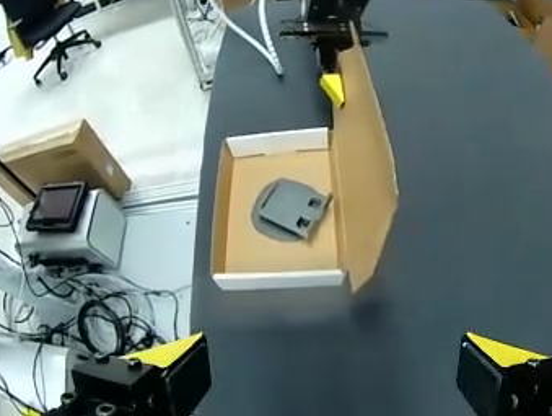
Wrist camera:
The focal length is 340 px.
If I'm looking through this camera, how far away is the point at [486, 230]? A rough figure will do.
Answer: ~38cm.
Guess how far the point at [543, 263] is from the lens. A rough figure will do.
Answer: ~34cm.
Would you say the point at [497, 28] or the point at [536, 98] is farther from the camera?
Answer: The point at [497, 28].
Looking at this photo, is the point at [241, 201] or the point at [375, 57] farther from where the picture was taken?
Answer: The point at [375, 57].
